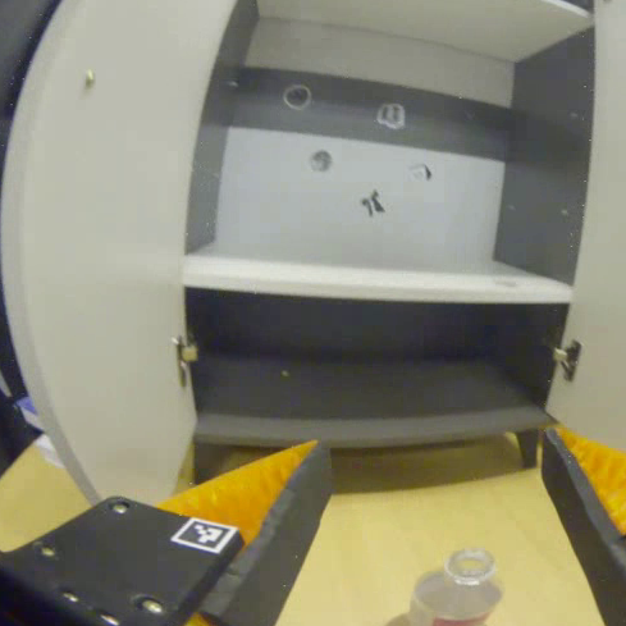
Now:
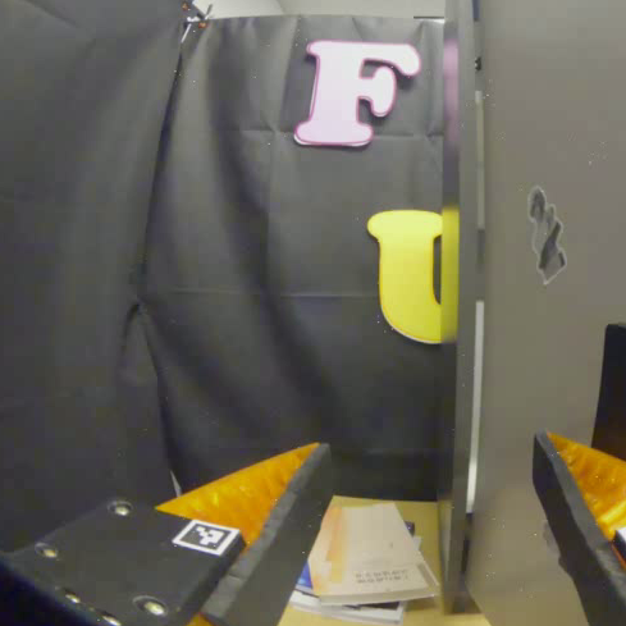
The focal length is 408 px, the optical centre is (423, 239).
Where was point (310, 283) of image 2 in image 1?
hidden
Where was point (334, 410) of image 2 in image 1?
hidden
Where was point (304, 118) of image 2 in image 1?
hidden
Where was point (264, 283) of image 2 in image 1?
hidden
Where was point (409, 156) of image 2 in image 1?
hidden
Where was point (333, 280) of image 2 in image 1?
hidden
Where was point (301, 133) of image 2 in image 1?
hidden
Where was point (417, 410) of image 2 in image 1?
hidden
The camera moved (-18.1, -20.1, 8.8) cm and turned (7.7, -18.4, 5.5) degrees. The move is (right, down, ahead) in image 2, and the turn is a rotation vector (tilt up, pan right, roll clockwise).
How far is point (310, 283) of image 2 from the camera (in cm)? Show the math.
Match in image 1: hidden, so can't triangulate
Depth by eye: about 81.4 cm
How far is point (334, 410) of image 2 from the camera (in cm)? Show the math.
Match in image 1: hidden, so can't triangulate
Depth by eye: about 76.6 cm
